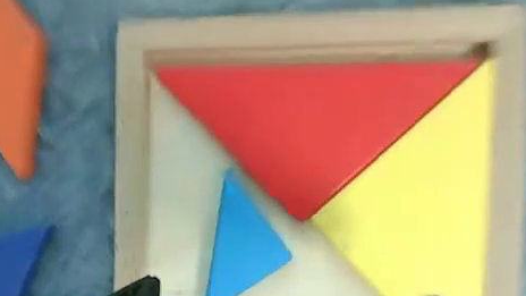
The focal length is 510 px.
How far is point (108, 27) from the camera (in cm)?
17.4
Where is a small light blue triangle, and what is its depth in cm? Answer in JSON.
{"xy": [240, 247], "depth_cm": 16.1}
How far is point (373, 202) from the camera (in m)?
0.150
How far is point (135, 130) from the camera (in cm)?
16.4
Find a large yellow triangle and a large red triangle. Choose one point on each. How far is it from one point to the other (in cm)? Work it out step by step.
Large yellow triangle: at (424, 225), depth ≈ 14.7 cm
Large red triangle: at (310, 124), depth ≈ 15.2 cm
Difference in the image plane ≈ 4.3 cm
Depth difference = 15.2 − 14.7 = 0.5 cm
Total distance = √(difference in the image plane² + depth difference²) = √(4.3² + 0.5²) = 4.3 cm
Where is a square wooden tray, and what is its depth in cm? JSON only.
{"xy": [133, 197], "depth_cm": 16.6}
